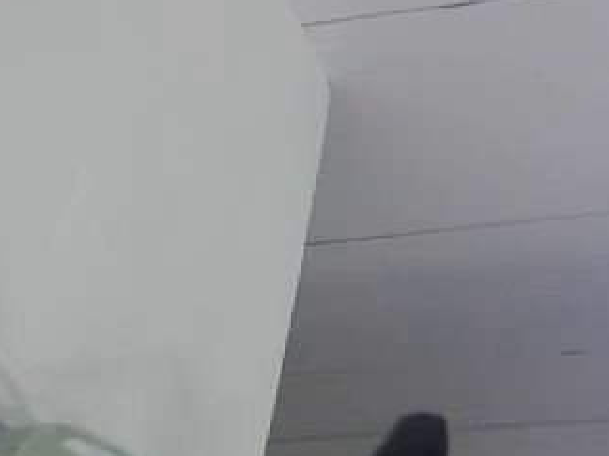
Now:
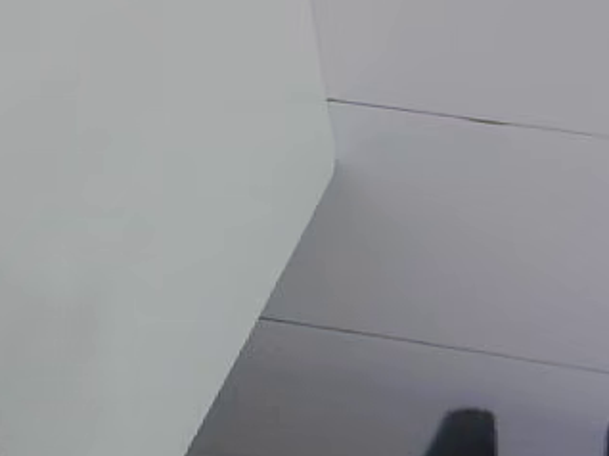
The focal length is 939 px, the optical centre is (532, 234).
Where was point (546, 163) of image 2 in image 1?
[527, 32]
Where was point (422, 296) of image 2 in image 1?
[447, 186]
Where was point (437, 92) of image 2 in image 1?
out of view
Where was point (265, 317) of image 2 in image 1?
[309, 243]
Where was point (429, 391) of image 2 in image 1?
[480, 270]
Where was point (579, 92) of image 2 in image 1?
out of view
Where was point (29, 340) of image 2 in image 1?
[109, 332]
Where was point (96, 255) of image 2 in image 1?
[141, 242]
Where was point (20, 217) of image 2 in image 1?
[63, 230]
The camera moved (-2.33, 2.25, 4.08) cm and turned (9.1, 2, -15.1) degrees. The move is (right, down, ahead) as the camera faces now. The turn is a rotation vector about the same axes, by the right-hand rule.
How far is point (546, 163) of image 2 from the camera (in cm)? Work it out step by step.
Match in image 1: (527, 32)
Lens distortion: small
Corrected for the turn = (527, 32) rotated by (-9.1, -2, 15.1) degrees = (527, 184)
Shift in y = 184 − 163 = 21 px
Pixels from centre = 184 − 234 = -50 px
Depth = (focal length × move down − pixels from centre × move ahead) / shift = (939 × 2.25 − (-50) × 4.08) / 21 = (2112.75 − (-204)) / 21 = 2316.75 / 21 = 110.3 cm
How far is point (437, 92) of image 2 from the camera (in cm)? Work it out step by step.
Match in image 1: out of view, so can't triangulate
Estimated depth ≈ 105.2 cm
